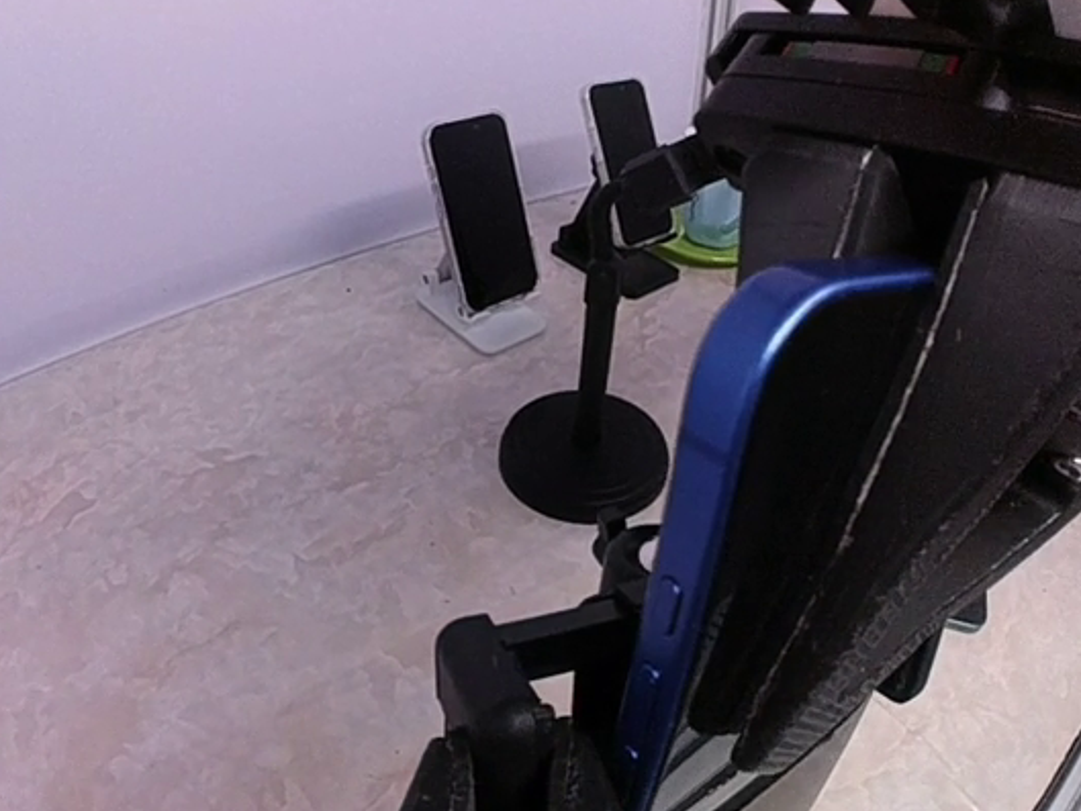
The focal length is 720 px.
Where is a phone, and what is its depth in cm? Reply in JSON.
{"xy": [466, 152], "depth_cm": 51.4}
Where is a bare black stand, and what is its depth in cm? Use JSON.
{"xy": [585, 452], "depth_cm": 47.0}
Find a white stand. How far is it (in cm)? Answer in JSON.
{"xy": [499, 329], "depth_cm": 58.5}
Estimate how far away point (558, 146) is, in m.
0.798
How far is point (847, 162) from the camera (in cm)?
7.7
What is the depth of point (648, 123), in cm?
60.6
